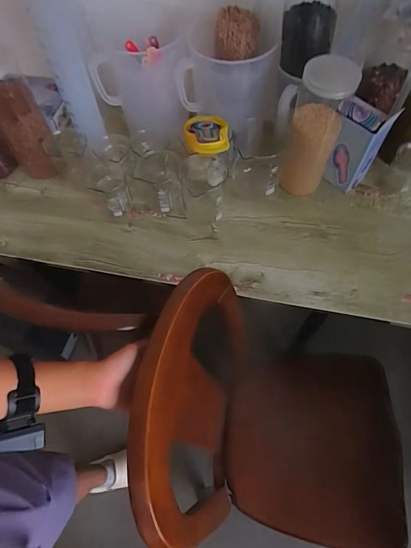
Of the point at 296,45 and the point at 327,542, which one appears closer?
the point at 296,45

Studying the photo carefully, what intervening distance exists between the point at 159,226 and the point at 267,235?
0.248 meters

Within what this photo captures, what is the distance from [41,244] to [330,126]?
65.9 cm

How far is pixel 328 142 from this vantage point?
0.717 m

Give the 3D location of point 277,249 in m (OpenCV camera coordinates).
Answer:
(0.160, -0.053, 0.780)

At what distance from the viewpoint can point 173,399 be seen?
1.808 feet

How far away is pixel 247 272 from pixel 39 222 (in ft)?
1.656

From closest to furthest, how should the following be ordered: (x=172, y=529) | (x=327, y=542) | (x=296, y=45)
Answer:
(x=172, y=529) < (x=296, y=45) < (x=327, y=542)

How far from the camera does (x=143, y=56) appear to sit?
766mm

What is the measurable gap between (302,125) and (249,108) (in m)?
0.161

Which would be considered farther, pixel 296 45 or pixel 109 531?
pixel 109 531

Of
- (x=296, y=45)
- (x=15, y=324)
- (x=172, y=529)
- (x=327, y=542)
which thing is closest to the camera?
(x=172, y=529)

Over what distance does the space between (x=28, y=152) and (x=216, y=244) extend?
0.475 meters

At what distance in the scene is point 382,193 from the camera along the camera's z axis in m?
0.841

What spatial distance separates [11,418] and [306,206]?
71.0 cm

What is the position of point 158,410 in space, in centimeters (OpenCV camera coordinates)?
(-6.6, 19.3, 50.0)

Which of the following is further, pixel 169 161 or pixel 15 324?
pixel 15 324

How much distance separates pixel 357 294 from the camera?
28.57 inches

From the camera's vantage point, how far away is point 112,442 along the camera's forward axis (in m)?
1.197

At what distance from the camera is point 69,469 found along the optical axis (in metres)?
0.745

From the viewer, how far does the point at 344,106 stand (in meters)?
0.706

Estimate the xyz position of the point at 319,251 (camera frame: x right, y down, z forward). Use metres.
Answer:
(0.252, -0.050, 0.784)

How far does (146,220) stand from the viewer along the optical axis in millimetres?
829
